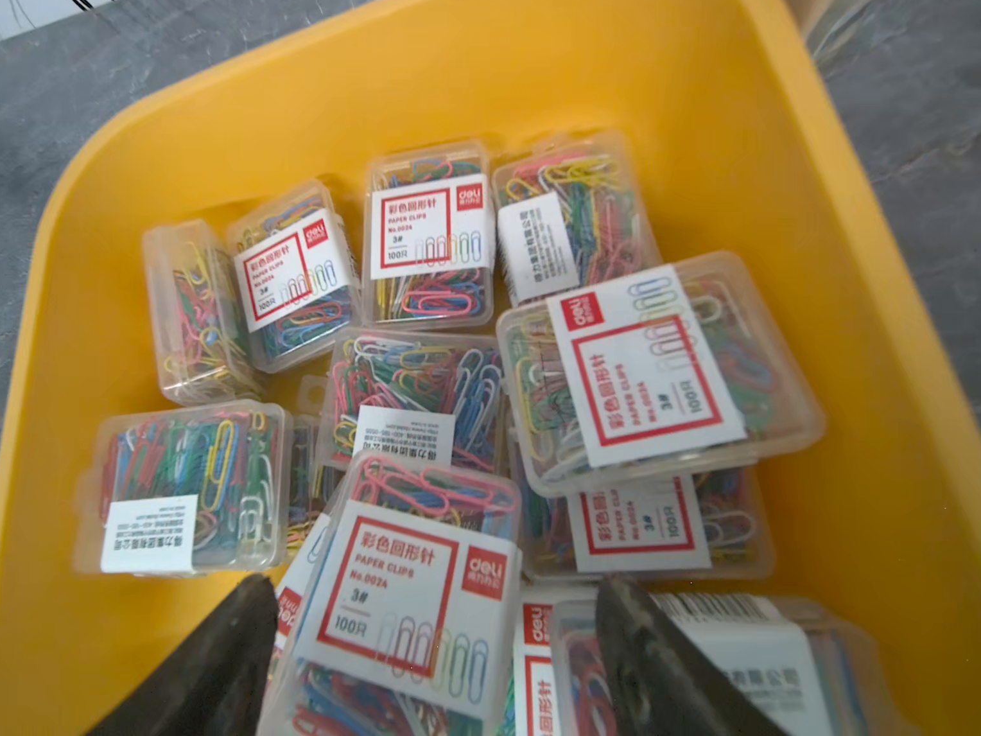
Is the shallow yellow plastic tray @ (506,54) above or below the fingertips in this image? above
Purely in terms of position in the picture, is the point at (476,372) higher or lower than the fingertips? higher
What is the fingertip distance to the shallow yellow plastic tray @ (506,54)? about 161 millimetres
